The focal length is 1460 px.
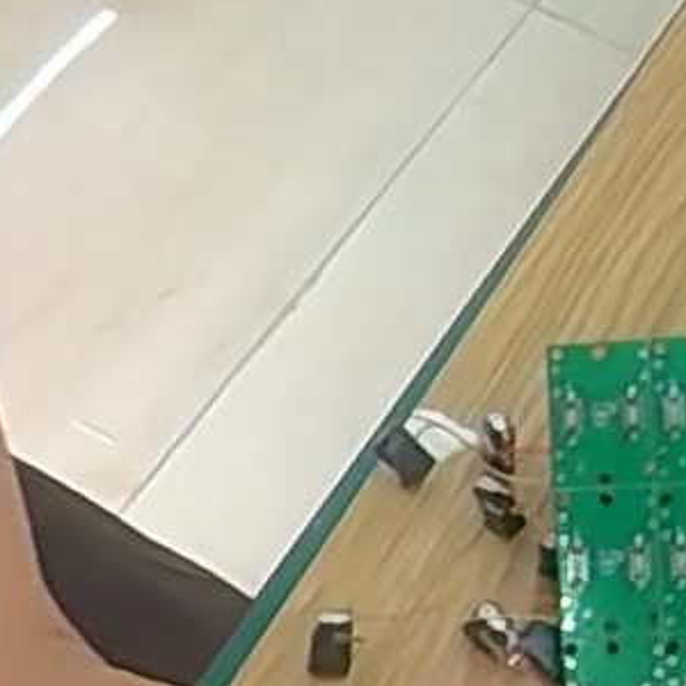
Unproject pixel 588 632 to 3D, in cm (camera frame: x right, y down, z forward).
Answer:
(4.3, 5.1, 25.2)

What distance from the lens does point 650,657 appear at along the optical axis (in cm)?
24.9

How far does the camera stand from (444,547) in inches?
10.97

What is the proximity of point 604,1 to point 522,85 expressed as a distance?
0.124m

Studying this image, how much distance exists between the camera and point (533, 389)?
292mm

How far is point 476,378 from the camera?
294mm

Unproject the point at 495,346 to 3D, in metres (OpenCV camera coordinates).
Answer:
(0.031, 0.001, 0.299)

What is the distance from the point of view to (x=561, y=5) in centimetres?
137.6

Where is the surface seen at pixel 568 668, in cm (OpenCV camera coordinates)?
(4.0, 5.8, 25.3)

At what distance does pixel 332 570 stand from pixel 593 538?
2.05 inches

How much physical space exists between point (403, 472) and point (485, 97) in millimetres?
1093

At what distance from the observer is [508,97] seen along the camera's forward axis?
133.6 centimetres

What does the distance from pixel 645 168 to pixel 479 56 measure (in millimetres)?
1059

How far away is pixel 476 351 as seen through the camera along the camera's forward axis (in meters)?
0.299

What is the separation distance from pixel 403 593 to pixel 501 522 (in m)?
0.023

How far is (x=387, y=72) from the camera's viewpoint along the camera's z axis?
4.484 feet

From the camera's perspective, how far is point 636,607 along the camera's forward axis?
25.0cm
